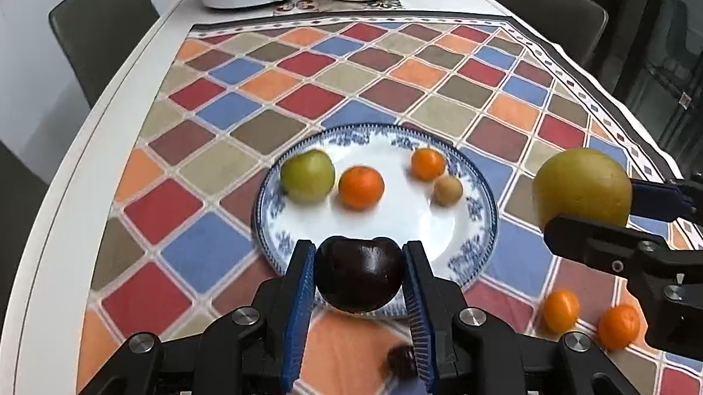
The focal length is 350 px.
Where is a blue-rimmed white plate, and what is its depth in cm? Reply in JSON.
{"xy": [456, 236], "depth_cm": 29.7}
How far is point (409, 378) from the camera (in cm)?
20.8
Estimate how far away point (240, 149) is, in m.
0.377
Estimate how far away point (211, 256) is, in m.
0.278
